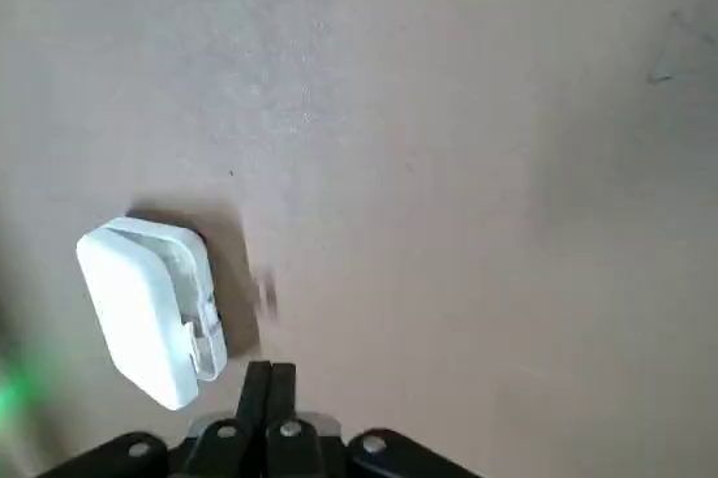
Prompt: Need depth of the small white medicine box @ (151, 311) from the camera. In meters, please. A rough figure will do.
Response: 0.27

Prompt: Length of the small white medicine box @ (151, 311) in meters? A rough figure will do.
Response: 0.12

